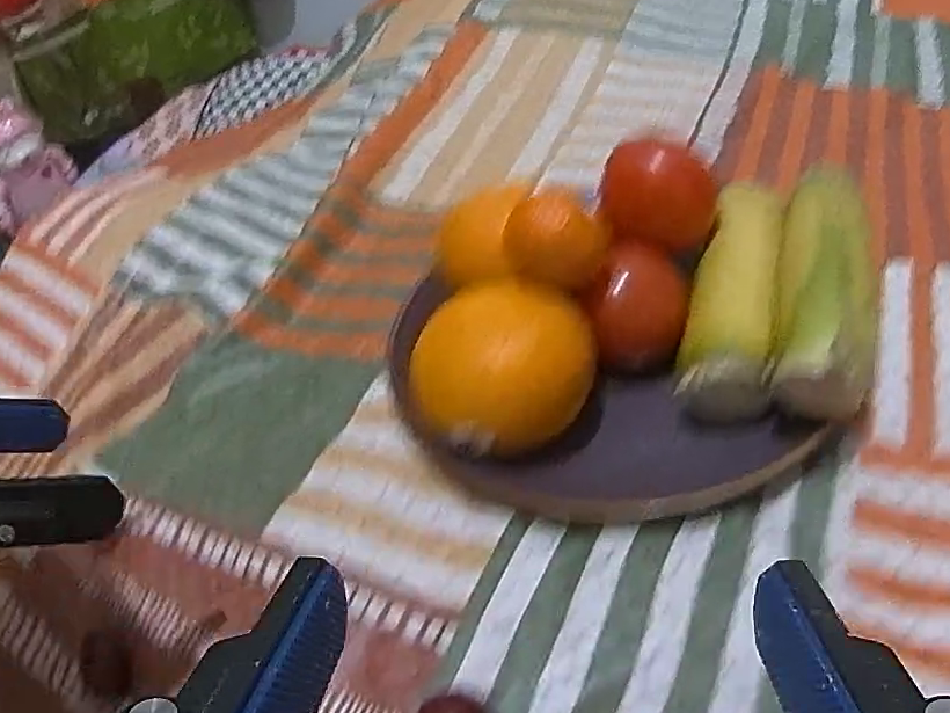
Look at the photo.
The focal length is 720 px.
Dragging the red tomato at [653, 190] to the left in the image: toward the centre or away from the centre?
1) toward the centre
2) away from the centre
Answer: 1
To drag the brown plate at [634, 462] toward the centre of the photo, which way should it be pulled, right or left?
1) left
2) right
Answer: 1
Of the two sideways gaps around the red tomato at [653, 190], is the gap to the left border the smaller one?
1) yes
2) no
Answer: 2
